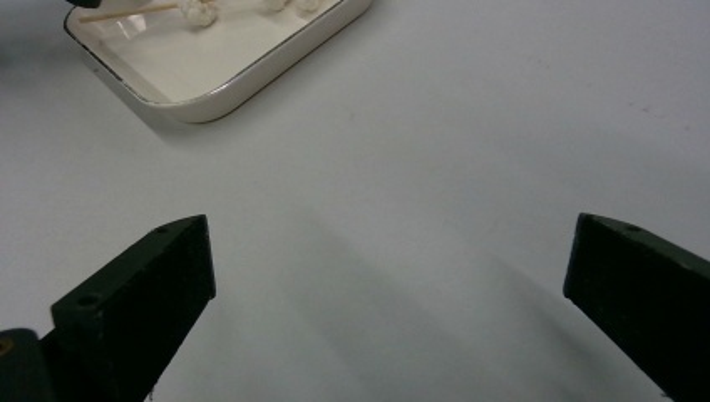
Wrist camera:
**Question:** Judging by depth only, is the point at (387, 47) nearer to the viewer than the point at (69, 44)?
a. No
b. Yes
**Answer:** b

**Question:** Judging by depth only, is the point at (230, 19) nearer to the viewer than the point at (603, 195)?
a. Yes
b. No
**Answer:** b

**Question:** Judging by depth only, is the point at (169, 20) nearer to the viewer than the point at (174, 285)?
a. Yes
b. No
**Answer:** b

**Question:** Length of the straight line joining the point at (169, 20) and the point at (387, 47)?
a. 25.4 cm
b. 14.4 cm
c. 8.2 cm
**Answer:** b

**Question:** Find the distance between the point at (402, 371) and the camera.
a. 2.4 cm
b. 6.4 cm
c. 10.5 cm
d. 3.9 cm
**Answer:** c

**Question:** how far between the point at (174, 285) and the point at (402, 371)
a. 14.6 cm
b. 6.7 cm
**Answer:** b

**Question:** Can you measure the point at (69, 44) to the point at (603, 195)?
a. 31.0 cm
b. 66.8 cm
**Answer:** a

